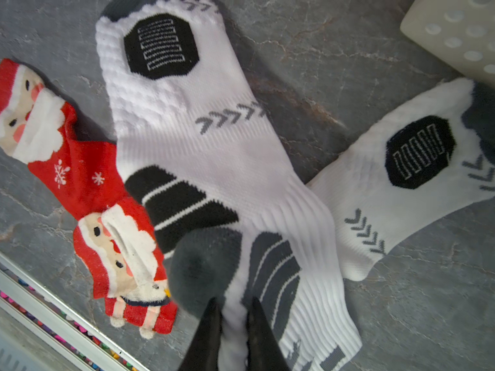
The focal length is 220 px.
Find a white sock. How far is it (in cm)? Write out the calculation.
Location: (453, 148)
Endpoints: (389, 113), (450, 212)
Span in pixels = sqrt((450 - 389)^2 + (212 - 113)^2) = 116 px
Actual span: about 8.5 cm
Distance from the camera = focal length * actual span / span in pixels = 220 * 8.5 / 116 = 16.1 cm
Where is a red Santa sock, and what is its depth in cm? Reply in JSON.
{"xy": [28, 118], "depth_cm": 19.2}
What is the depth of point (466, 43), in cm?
13.0
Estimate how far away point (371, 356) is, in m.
0.20
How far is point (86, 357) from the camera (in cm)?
25.2
